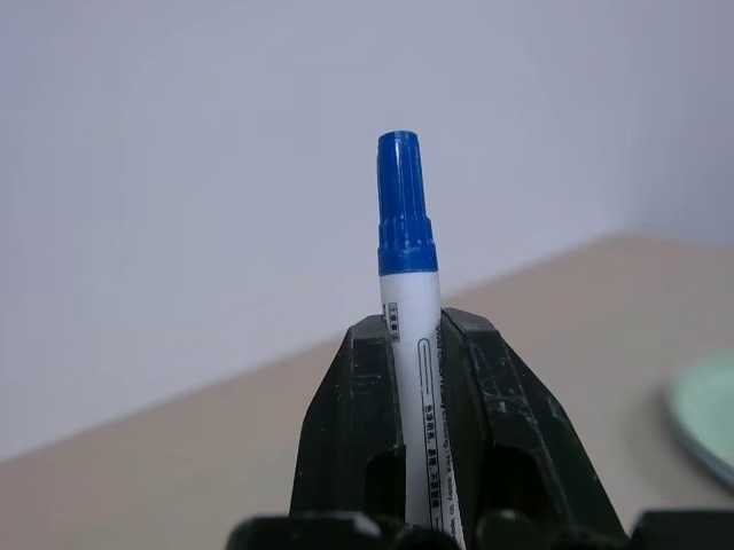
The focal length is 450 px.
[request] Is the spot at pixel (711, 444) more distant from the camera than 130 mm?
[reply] Yes.
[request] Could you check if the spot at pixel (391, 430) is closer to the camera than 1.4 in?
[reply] No.
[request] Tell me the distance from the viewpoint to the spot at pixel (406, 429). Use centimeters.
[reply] Approximately 9 cm.
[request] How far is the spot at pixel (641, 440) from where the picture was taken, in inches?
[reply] Around 13 in.
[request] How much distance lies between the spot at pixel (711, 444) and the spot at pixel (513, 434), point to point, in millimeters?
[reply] Looks like 343 mm.
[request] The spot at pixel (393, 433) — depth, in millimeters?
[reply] It's 61 mm away.
